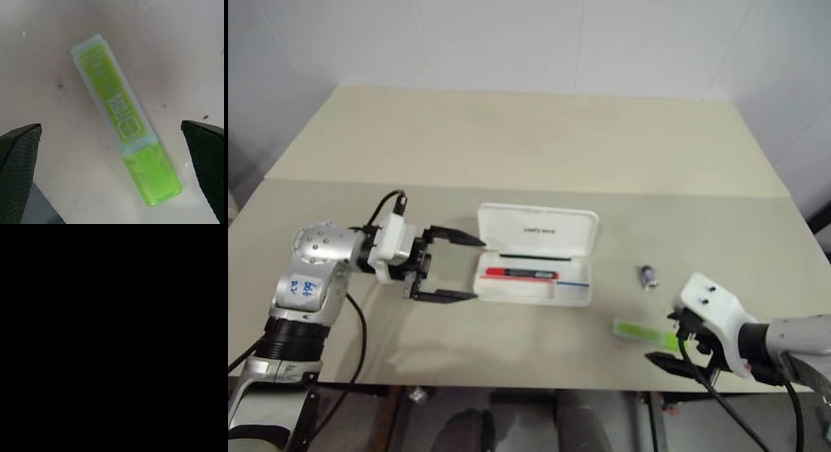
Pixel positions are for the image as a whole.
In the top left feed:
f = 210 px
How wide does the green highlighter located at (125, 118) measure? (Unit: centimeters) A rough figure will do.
2 centimetres
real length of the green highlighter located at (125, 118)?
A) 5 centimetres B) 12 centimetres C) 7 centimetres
B
